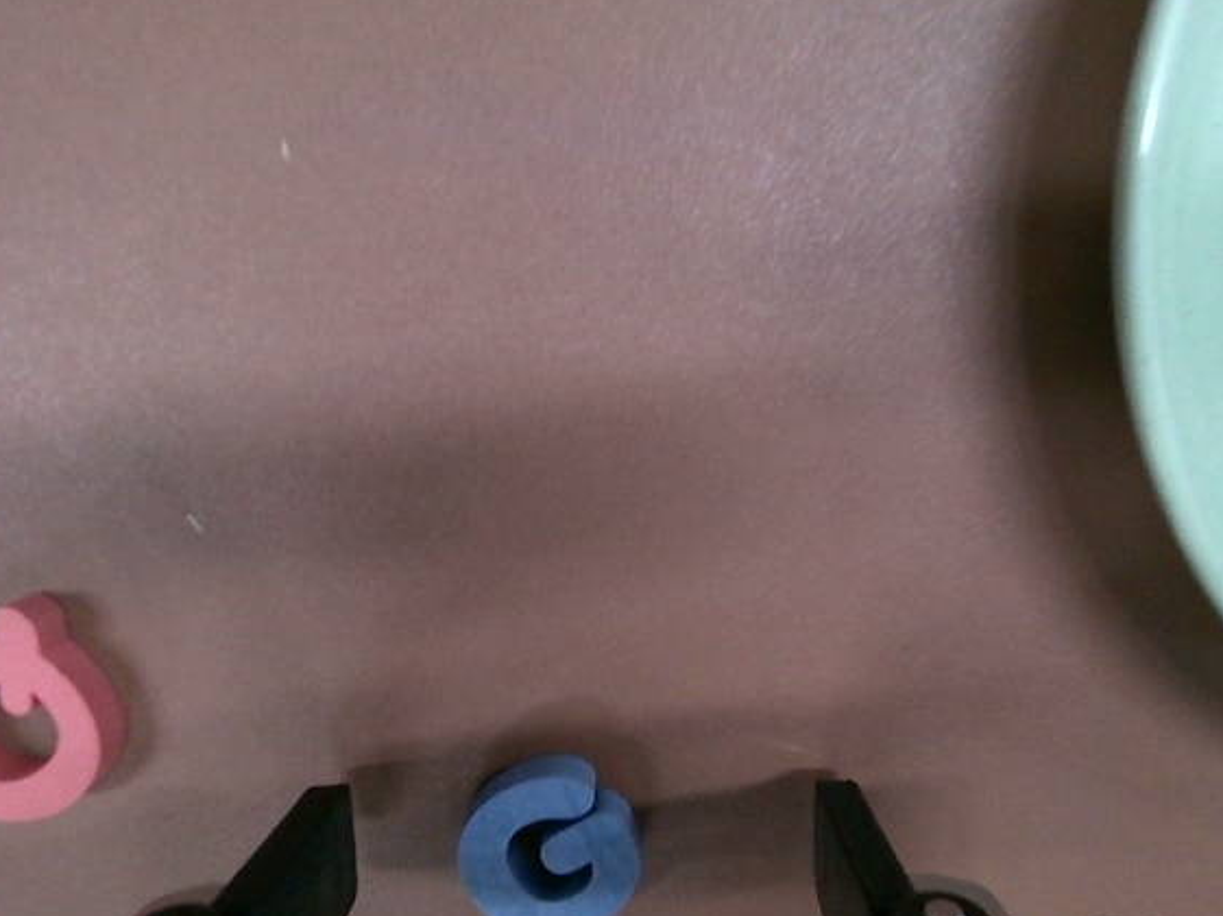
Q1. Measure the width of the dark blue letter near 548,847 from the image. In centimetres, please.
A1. Approximately 3.2 centimetres.

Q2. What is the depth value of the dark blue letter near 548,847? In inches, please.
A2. Roughly 5.7 inches from the viewpoint.

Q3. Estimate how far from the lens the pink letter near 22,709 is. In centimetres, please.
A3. It's 13.9 centimetres away.

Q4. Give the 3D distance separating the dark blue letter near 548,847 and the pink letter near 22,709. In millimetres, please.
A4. Just about 91 millimetres.

